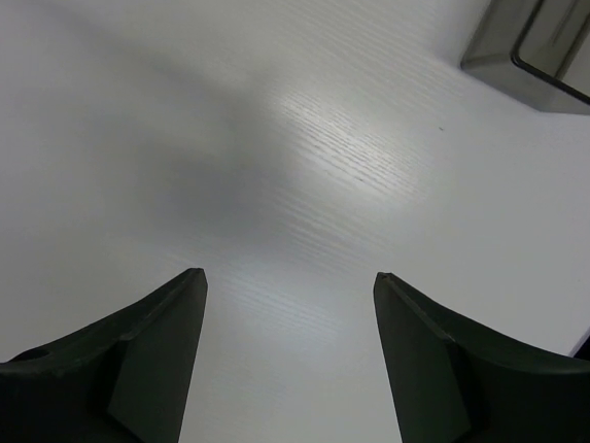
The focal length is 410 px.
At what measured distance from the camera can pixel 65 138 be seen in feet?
0.819

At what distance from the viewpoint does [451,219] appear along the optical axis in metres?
0.291

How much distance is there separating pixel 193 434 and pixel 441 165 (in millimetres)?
280

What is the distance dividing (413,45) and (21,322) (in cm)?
32.4

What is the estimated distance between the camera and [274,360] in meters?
0.308

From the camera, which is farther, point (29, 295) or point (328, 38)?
point (29, 295)

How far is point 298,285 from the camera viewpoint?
29.3 centimetres

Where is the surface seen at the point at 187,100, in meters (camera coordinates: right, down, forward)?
(-0.066, -0.075, 0.251)

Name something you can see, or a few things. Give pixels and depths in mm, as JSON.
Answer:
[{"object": "dark translucent tray", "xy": [544, 44], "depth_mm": 263}]

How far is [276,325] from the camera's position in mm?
300

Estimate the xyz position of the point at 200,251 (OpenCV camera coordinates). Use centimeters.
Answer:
(-6.5, 2.1, 27.9)

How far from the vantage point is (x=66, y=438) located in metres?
0.061

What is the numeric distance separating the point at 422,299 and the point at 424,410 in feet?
0.100

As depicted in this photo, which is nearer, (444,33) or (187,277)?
(187,277)

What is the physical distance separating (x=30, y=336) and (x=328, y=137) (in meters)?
0.251

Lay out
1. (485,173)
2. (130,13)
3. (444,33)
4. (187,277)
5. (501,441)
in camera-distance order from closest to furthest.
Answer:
1. (501,441)
2. (187,277)
3. (130,13)
4. (444,33)
5. (485,173)

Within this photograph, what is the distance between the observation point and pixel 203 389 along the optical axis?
31.0 cm

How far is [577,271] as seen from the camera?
31.4 centimetres
